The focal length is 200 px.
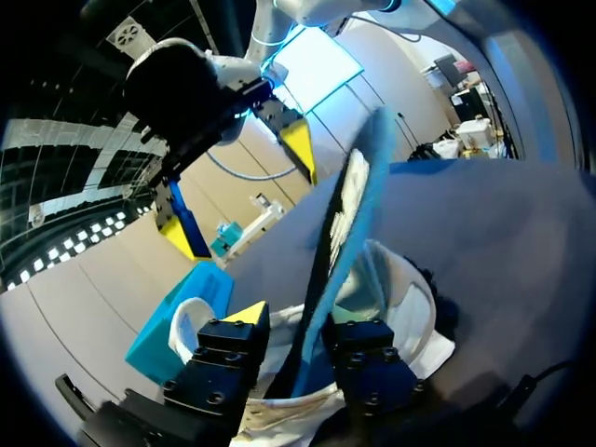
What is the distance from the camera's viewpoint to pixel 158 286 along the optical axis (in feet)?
6.109

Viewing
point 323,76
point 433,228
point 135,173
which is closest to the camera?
point 433,228

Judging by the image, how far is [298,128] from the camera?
0.367 ft

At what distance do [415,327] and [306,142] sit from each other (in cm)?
12.7

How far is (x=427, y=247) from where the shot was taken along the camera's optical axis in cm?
20.9

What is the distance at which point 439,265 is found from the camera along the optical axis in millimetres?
177

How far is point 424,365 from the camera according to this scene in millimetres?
98

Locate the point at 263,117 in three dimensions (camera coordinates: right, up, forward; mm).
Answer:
(-23, 77, 121)

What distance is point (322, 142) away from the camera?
194.6 centimetres

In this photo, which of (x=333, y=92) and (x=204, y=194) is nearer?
(x=333, y=92)

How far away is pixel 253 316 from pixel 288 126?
11.4 centimetres

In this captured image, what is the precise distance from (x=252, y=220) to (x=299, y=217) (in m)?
1.626

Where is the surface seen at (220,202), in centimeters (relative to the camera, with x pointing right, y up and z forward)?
(-90.7, 30.6, 221.6)

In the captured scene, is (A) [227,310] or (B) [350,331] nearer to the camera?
(B) [350,331]

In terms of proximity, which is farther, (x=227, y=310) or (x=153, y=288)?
(x=153, y=288)

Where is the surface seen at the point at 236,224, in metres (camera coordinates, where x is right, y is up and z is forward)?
(-0.630, 0.035, 1.997)

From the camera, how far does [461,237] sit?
6.86 inches

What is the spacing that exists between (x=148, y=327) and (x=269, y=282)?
18.84 inches

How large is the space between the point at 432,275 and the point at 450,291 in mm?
33

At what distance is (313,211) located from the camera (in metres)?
0.672

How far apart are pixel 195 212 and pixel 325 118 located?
1.912m

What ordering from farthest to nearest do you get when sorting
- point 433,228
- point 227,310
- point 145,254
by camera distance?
1. point 145,254
2. point 227,310
3. point 433,228

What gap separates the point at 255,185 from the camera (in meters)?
2.140
